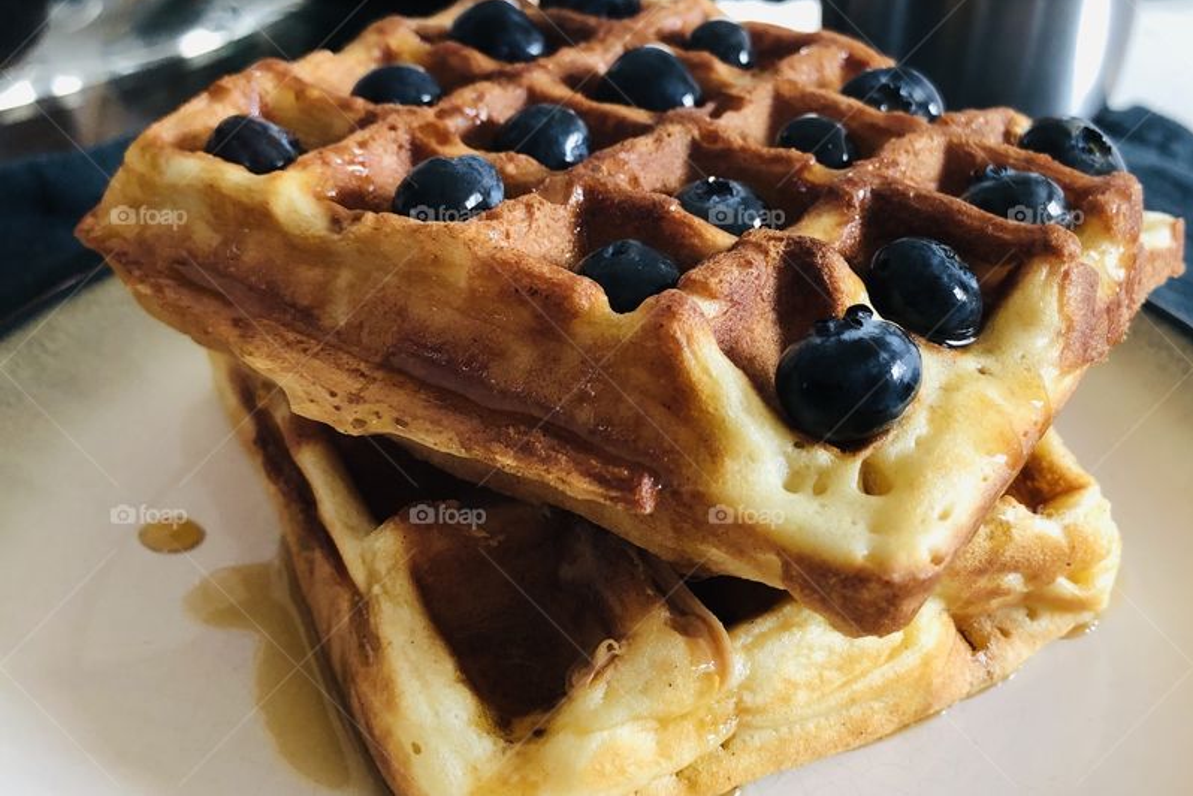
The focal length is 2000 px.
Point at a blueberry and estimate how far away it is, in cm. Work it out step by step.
Pixel: (848, 377)
Edge pixels: (782, 409), (915, 346)
Size in the image = √((915 - 782)² + (409 - 346)²) = 147 px
Real size ≈ 1.6 cm
Depth = focal length × real size / size in the image = 2000 × 1.6 / 147 = 21.8 cm
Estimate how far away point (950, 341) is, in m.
0.242
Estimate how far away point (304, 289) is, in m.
0.249
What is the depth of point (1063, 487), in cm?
26.9
